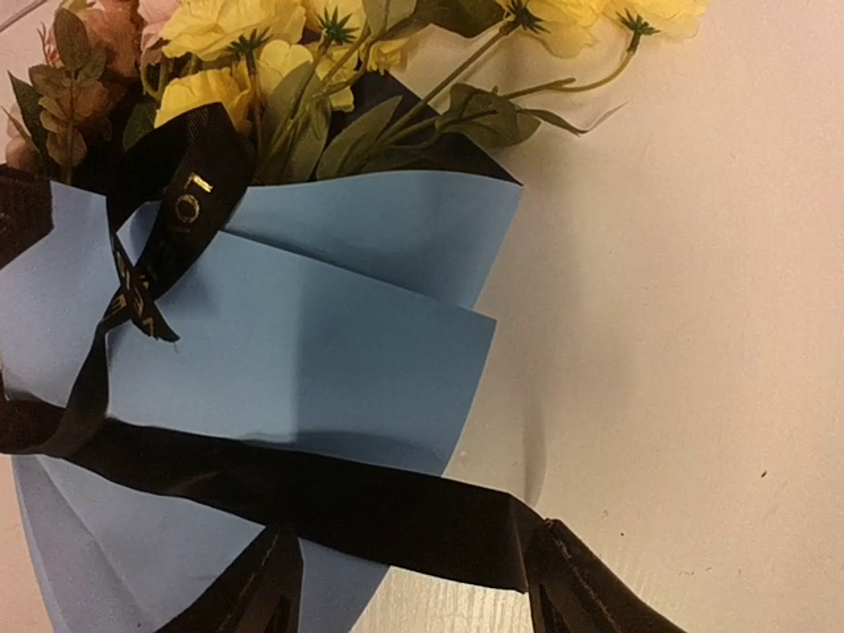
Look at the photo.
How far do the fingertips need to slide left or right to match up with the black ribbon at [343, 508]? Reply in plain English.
In the left-right direction, the black ribbon at [343, 508] is displaced from the claw by 0.8 in to the left.
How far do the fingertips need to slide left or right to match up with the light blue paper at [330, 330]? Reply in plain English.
In the left-right direction, the light blue paper at [330, 330] is displaced from the claw by 1.0 in to the left.
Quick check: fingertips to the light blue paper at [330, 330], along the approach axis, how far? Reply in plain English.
Looking down the gripper's axis, the fingertips are behind the light blue paper at [330, 330] by 1.9 in.
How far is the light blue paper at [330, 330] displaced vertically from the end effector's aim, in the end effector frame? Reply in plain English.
Viewed through the wrist-mounted camera, the light blue paper at [330, 330] is displaced vertically from the gripper's boresight by 1.2 in up.
